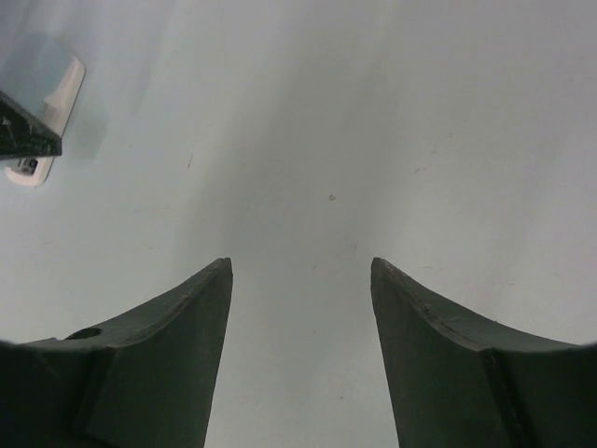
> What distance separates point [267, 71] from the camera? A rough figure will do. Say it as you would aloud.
two hundred sixty-three millimetres
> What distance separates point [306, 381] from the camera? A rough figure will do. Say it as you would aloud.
two hundred twenty-six millimetres
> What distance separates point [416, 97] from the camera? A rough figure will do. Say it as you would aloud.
two hundred forty-one millimetres
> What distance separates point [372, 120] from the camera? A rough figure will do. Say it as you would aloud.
two hundred forty-three millimetres
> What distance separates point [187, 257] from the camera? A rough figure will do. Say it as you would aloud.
two hundred fifty-three millimetres
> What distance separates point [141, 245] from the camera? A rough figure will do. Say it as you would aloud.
two hundred fifty-nine millimetres
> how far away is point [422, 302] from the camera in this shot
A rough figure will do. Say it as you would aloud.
ninety-six millimetres
